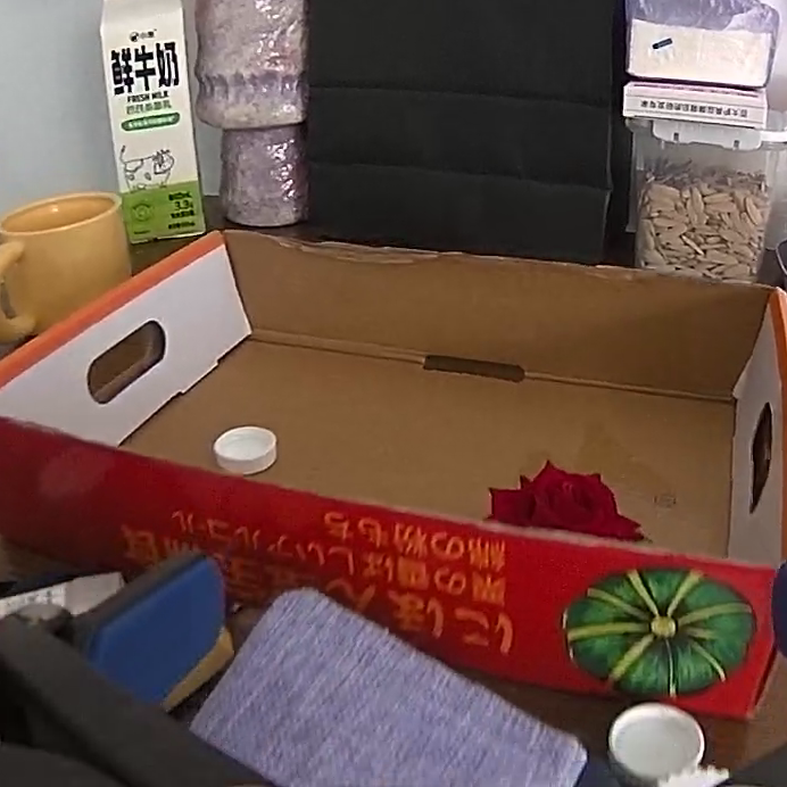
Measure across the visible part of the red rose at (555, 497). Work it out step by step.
Real size ≈ 5.0 cm
Opposite edges: (493, 489), (618, 506)
Size in the image = √((618 − 493)² + (506 − 489)²) = 126 px
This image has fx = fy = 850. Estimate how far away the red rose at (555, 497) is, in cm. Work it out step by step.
Distance = focal length × real size ÷ size in the image = 850 × 5.0 ÷ 126 = 33.7 cm
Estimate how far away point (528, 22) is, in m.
0.585
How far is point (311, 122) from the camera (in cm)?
67.3
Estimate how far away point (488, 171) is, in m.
0.642
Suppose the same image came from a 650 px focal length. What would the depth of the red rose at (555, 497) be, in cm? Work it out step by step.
Distance = focal length × real size ÷ size in the image = 650 × 5.0 ÷ 126 = 25.8 cm
